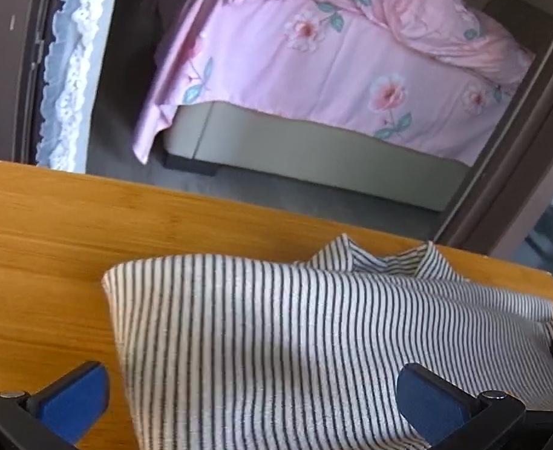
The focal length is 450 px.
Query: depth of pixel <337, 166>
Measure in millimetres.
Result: 1354 millimetres, roughly.
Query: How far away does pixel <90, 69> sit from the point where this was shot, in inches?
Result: The depth is 26.1 inches.
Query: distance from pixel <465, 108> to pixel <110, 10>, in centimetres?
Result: It comes to 103.6 centimetres.
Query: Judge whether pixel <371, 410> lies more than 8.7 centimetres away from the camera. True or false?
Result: true
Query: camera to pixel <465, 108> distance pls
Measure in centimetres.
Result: Estimated at 125.8 centimetres.
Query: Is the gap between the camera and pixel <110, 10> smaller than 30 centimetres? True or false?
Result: false
